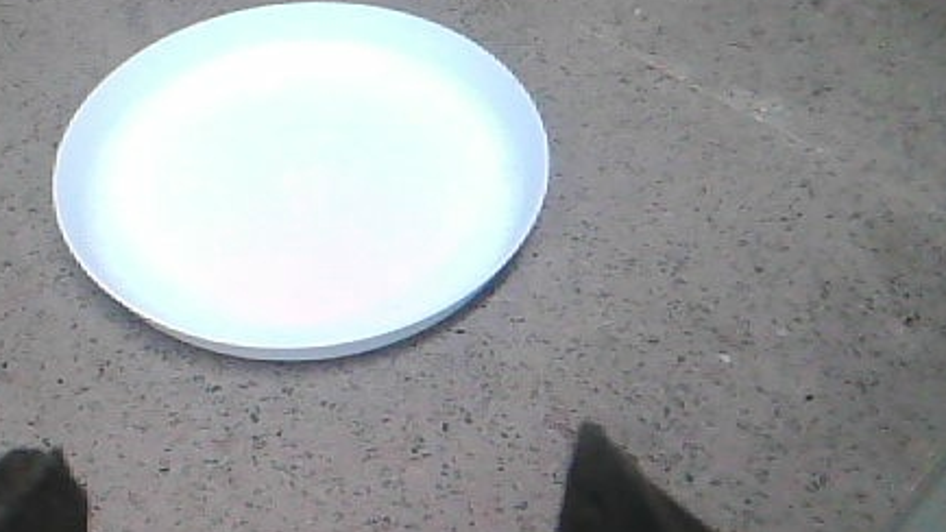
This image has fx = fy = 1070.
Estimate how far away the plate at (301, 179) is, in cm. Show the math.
Physical size ≈ 18.0 cm
Opposite edges: (55, 180), (546, 180)
Size in the image = 546 − 55 = 491 px
Depth = focal length × physical size ÷ size in the image = 1070 × 18.0 ÷ 491 = 39.2 cm
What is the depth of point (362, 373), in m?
0.355
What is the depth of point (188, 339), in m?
0.350
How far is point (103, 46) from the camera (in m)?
0.481
